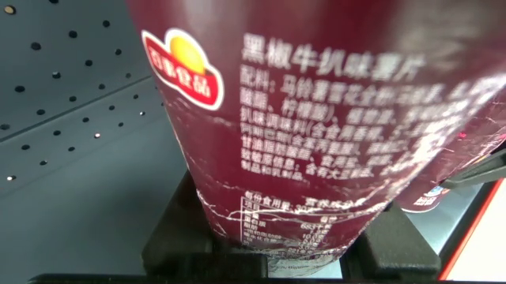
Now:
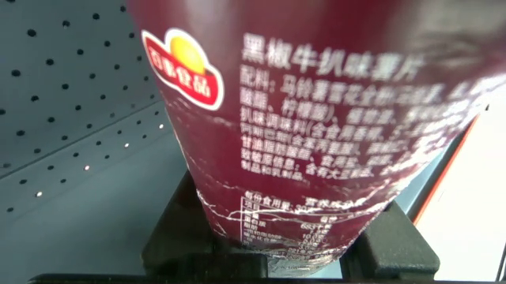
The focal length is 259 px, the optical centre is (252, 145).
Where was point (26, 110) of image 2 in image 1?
[25, 61]
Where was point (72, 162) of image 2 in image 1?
[77, 130]
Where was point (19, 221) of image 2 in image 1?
[21, 191]
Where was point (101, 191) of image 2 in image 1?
[112, 163]
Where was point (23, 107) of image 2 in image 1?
[21, 58]
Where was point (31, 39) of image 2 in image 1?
out of view
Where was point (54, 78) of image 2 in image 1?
[58, 24]
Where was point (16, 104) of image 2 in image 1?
[12, 53]
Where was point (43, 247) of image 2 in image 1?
[48, 220]
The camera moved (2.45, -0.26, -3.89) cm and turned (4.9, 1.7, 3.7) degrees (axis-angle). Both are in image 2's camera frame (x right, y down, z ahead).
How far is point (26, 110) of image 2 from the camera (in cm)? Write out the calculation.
Same point in image 1: (25, 61)
Lens distortion: small
Without the rotation = (25, 61) rotated by (-4.9, -1.7, -3.7) degrees = (12, 98)
Parallax in x = 12 - 26 = -14 px
Pixels from centre = 12 - 252 = -240 px
Depth = (focal length * move right - pixels from centre * move ahead) / parallax = (259 * 2.45 - (-240) * (-3.89)) / (-14) = (634.55 - 933.6) / (-14) = -299.05 / (-14) = 21.4 cm
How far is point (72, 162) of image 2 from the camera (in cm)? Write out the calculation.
Same point in image 1: (77, 130)
Lens distortion: small
Without the rotation = (77, 130) rotated by (-4.9, -1.7, -3.7) degrees = (66, 164)
Parallax in x = 66 - 72 = -6 px, too small to triangulate
Depth ≈ 26.6 cm
